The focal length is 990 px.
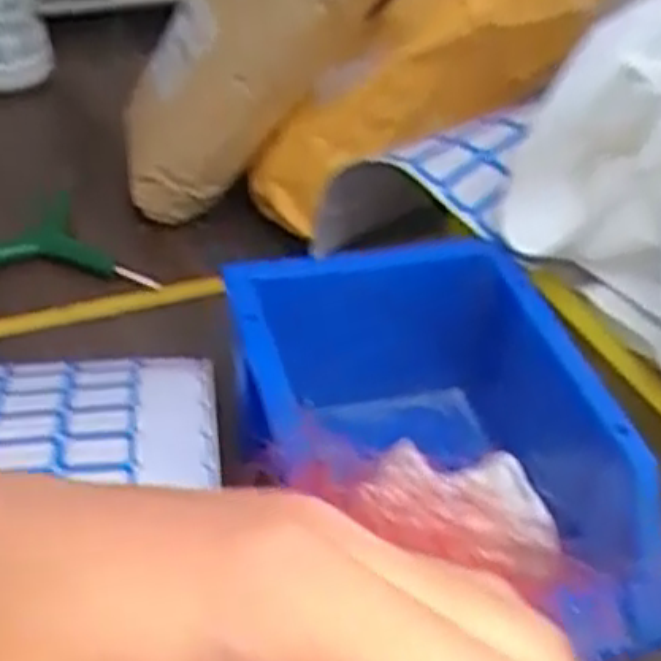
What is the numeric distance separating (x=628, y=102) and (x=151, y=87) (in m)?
0.30

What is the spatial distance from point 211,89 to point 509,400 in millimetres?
241

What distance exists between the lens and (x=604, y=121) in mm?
413

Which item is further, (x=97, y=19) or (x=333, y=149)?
(x=97, y=19)

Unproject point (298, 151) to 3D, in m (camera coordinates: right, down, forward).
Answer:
(-0.016, -0.095, 0.553)

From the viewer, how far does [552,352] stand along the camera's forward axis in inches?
15.14

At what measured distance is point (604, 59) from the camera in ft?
1.28

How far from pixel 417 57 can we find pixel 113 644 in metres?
0.42

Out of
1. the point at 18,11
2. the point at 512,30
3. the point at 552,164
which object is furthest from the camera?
the point at 18,11

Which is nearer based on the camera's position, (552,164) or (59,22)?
(552,164)

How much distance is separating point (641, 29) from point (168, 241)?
297mm

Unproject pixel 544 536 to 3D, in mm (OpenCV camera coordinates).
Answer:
(78, 75, 349)

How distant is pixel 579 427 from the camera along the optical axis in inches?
14.61

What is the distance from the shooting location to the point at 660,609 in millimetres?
321

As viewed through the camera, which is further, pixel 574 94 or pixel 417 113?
pixel 417 113

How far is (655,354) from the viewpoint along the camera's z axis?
0.36 metres

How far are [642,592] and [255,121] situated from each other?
0.33 meters

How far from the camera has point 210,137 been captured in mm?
546

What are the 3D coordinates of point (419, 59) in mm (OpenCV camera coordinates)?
(46, -135, 517)

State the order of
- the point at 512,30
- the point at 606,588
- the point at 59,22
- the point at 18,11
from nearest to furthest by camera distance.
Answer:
the point at 606,588 → the point at 512,30 → the point at 18,11 → the point at 59,22

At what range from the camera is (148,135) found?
56.6 centimetres

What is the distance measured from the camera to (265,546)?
148mm

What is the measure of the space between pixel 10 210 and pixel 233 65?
0.18m
